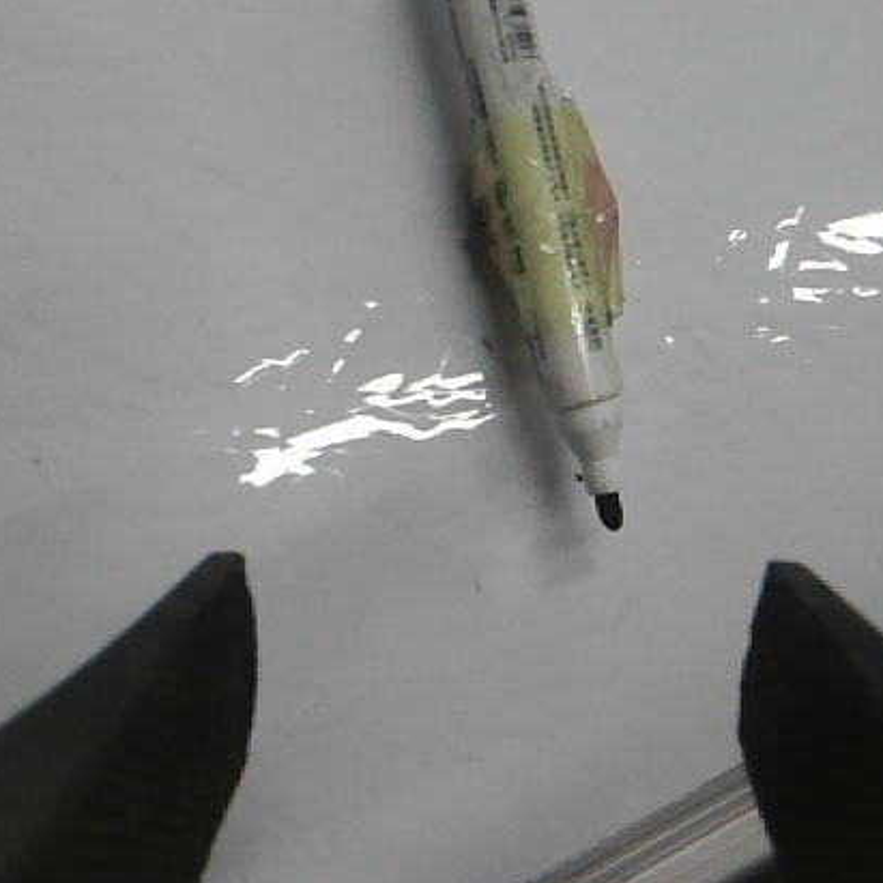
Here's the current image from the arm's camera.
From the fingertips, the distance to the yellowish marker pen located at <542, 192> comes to 99mm.
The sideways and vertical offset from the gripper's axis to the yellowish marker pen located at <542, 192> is 9mm right and 27mm up.
